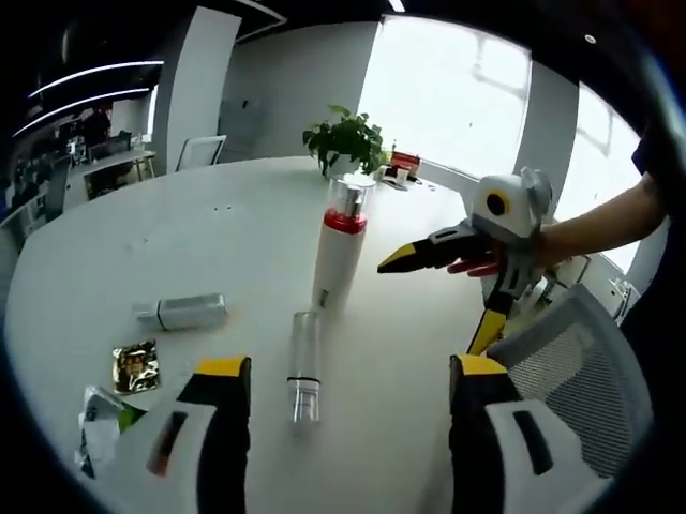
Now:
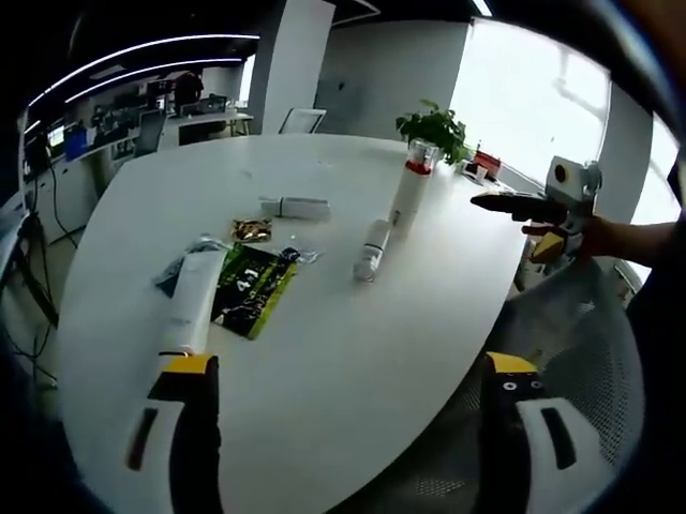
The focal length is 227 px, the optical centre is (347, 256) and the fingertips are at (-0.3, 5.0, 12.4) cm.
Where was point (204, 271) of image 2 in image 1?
out of view
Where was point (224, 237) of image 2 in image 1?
[109, 385]
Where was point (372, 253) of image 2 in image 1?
[306, 392]
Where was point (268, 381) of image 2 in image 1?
out of view
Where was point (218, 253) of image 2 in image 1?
[108, 423]
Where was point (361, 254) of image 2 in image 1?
[291, 395]
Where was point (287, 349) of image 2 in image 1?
out of view
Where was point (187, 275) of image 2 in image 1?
out of view
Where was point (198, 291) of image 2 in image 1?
out of view
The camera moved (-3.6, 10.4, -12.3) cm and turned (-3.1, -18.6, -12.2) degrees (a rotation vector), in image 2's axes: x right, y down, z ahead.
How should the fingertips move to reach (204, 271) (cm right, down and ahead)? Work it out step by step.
Same point in image 1: out of view, so can't triangulate
Depth ≈ 22.2 cm
Right of the camera ≈ -16.4 cm
Down from the camera ≈ 1.7 cm
Offset = (right, down, depth) - fingertips = (-16.4, 1.7, 22.2) - (-0.3, 5.0, 12.4) = (-16.1, -3.3, 9.8) cm
Would the fingertips close on that exact spot? no
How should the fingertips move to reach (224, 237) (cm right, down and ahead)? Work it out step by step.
Same point in image 1: (109, 385)
Lens distortion: too large to triangulate
Depth ≈ 30.2 cm
Right of the camera ≈ -18.3 cm
Down from the camera ≈ -2.9 cm
Offset = (right, down, depth) - fingertips = (-18.3, -2.9, 30.2) - (-0.3, 5.0, 12.4) = (-18.0, -7.9, 17.8) cm
Would the fingertips close on that exact spot? no
